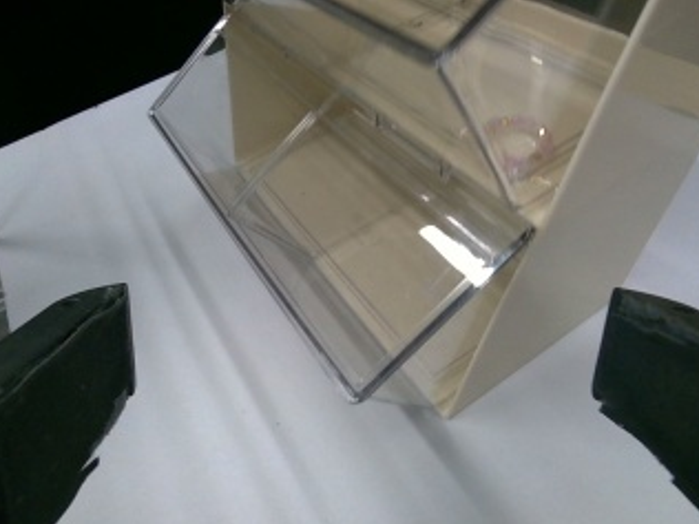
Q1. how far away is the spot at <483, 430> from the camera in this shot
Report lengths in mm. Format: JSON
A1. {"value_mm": 254}

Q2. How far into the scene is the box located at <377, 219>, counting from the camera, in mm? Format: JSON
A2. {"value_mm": 347}

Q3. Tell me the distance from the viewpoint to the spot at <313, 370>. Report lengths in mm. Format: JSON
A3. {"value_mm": 285}

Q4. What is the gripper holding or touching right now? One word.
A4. Nothing

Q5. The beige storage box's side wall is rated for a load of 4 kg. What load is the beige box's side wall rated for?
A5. It's rated for 4 kg.

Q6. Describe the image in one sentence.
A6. A beige plastic storage box with clear tilting bins sits on a white surface, with a pink beaded ring in the upper part and two dark gripper fingers at the lower edges.

